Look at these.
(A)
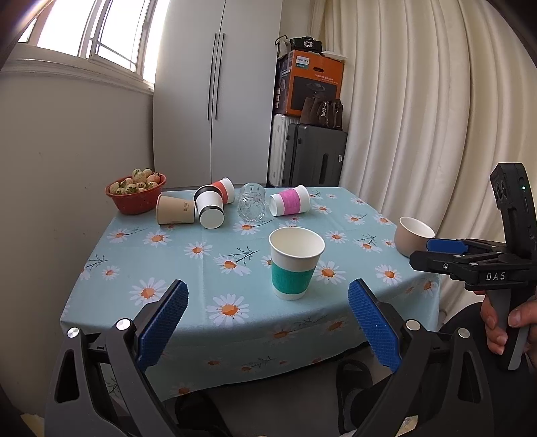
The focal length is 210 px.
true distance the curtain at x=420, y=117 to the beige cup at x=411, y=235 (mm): 842
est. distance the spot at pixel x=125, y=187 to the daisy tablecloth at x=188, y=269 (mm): 309
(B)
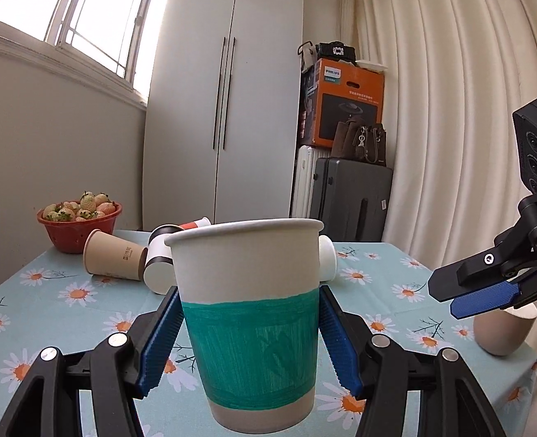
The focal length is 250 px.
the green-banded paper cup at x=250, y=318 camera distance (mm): 83
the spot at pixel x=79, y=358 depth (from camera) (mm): 61
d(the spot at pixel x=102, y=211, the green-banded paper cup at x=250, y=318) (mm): 474
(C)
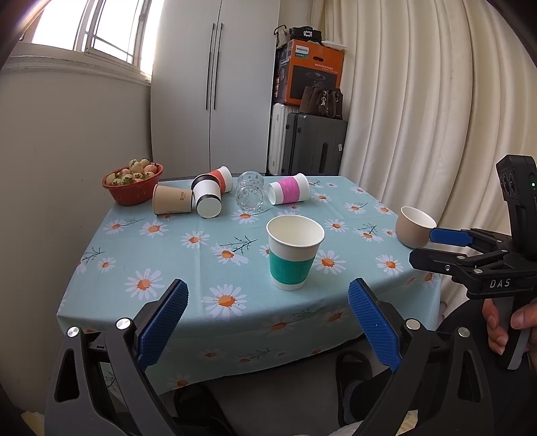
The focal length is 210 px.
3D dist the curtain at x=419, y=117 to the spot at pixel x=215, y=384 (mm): 1409
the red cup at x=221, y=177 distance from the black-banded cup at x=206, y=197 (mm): 114
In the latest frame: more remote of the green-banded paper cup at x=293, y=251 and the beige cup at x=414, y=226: beige cup
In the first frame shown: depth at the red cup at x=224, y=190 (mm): 522
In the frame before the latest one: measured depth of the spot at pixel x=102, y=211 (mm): 428
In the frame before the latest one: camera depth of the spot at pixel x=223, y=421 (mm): 87
